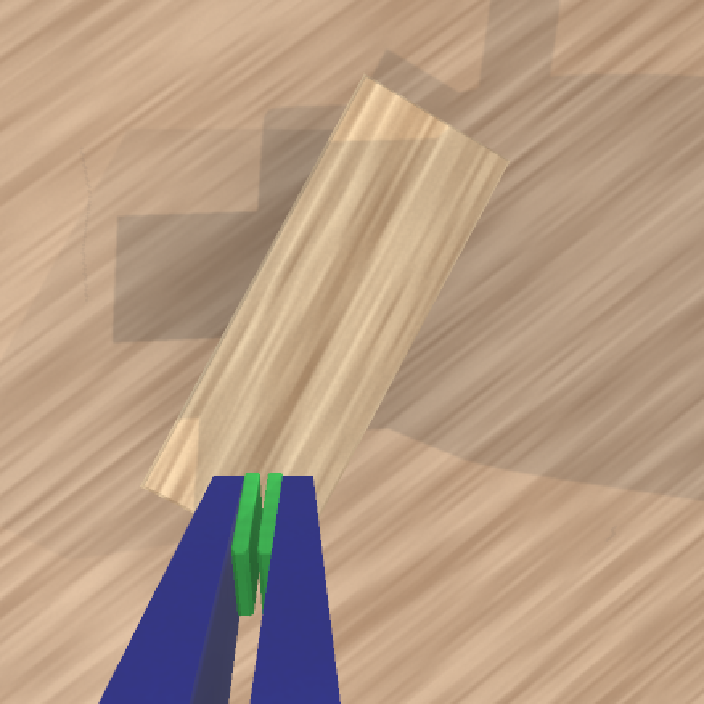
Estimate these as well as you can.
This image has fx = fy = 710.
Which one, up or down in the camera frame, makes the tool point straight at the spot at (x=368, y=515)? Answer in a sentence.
In the camera picture, the vertical way to aim at the spot at (x=368, y=515) is down.
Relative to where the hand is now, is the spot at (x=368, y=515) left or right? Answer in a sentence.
To line up with the spot at (x=368, y=515), the gripper must shift right.
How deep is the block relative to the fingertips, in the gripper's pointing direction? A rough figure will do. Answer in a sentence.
The approach depth from the fingertips to the block is about 6 cm.
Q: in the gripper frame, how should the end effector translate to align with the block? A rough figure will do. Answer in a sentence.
For the TCP to aim directly at the block, the required in-plane correction is 1 cm to the right and 0 cm up.
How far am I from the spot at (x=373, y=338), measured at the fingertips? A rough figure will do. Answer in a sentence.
The straight-line distance between the gripper tips and the spot at (x=373, y=338) is 6 cm.
